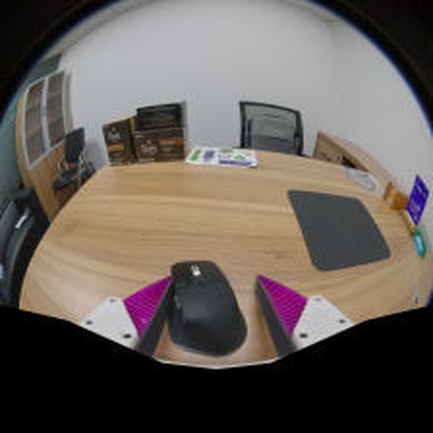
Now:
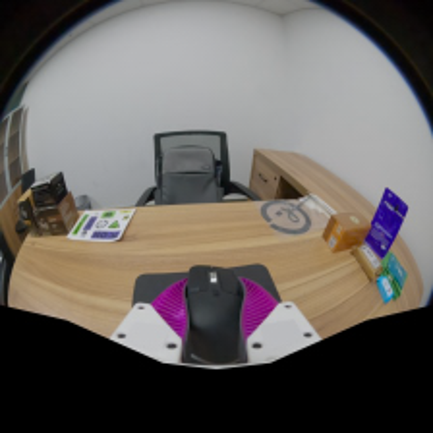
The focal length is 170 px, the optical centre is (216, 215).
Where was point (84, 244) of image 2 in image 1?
[212, 167]
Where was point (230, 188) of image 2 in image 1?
hidden
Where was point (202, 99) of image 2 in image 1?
[270, 80]
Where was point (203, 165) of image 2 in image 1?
[286, 134]
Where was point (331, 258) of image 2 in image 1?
[389, 211]
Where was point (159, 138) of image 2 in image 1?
[244, 105]
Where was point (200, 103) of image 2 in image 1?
[268, 83]
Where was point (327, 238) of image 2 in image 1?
[386, 198]
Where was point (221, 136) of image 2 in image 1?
[296, 113]
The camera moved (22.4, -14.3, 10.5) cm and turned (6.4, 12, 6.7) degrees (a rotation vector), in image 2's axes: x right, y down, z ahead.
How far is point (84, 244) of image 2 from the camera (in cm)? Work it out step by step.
In image 1: (212, 167)
Lens distortion: too large to triangulate
Depth by eye ~ 32.3 cm
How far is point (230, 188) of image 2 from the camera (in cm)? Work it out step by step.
In image 1: hidden, so can't triangulate
Depth by eye ~ 98.4 cm
